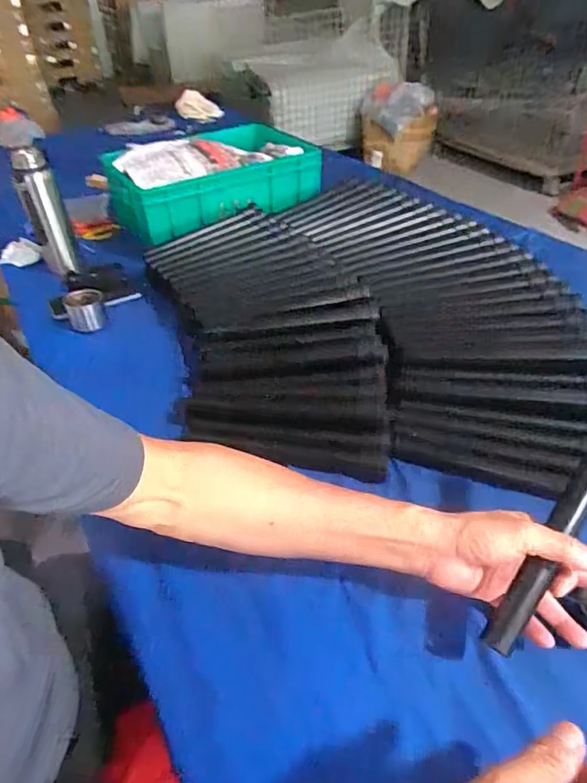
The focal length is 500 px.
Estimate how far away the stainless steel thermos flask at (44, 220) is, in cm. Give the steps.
Endpoints: (20, 146), (69, 276)
True size ≈ 26.6 cm
Apparent size = √((69 - 20)² + (276 - 146)²) = 139 px
Distance from the camera = focal length × true size / apparent size = 500 × 26.6 / 139 = 95.7 cm
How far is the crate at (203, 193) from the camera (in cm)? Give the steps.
Endpoints: (110, 203), (322, 157)
True size ≈ 47.7 cm
Apparent size = √((322 - 110)² + (203 - 157)²) = 217 px
Distance from the camera = focal length × true size / apparent size = 500 × 47.7 / 217 = 109.9 cm
